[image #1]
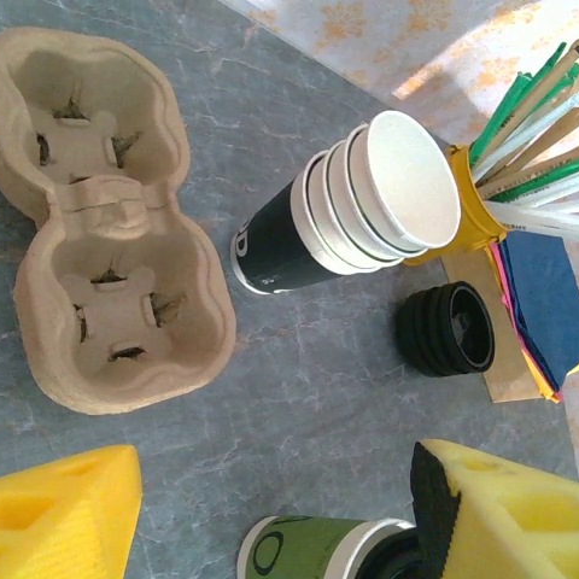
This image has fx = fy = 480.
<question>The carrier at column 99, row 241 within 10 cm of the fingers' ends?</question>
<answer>no</answer>
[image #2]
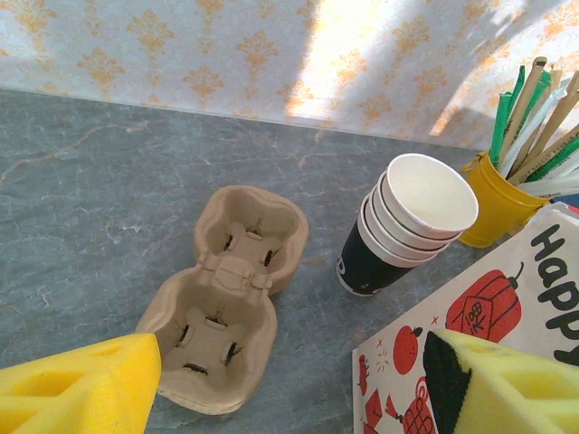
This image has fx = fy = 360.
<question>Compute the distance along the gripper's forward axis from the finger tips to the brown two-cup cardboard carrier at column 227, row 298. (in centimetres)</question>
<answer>~18.2 cm</answer>
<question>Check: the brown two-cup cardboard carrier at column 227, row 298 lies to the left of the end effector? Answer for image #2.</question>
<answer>yes</answer>
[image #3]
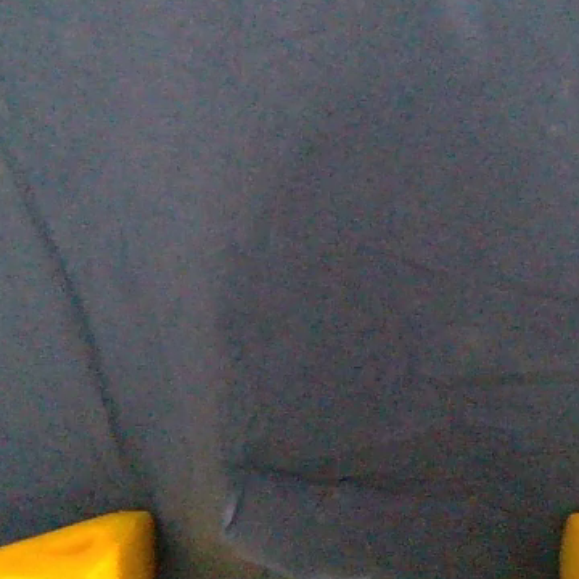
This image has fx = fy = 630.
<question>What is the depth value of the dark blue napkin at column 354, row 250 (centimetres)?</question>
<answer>~8.2 cm</answer>
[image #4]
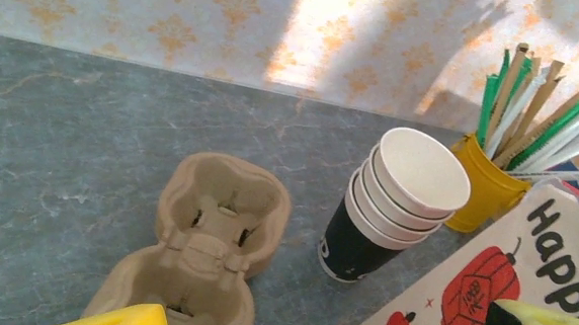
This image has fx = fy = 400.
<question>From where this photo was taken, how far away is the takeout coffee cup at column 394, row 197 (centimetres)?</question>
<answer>~31.1 cm</answer>
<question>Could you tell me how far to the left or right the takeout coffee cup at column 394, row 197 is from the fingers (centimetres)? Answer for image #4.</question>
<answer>right: 5.4 cm</answer>
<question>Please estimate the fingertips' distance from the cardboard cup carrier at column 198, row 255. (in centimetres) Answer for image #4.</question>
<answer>~22.9 cm</answer>
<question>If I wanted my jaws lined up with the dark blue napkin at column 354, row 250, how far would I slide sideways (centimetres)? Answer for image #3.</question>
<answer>left: 0.1 cm</answer>
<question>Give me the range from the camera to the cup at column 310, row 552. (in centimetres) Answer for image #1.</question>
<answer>~26.3 cm</answer>
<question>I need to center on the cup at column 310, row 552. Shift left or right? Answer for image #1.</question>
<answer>right</answer>
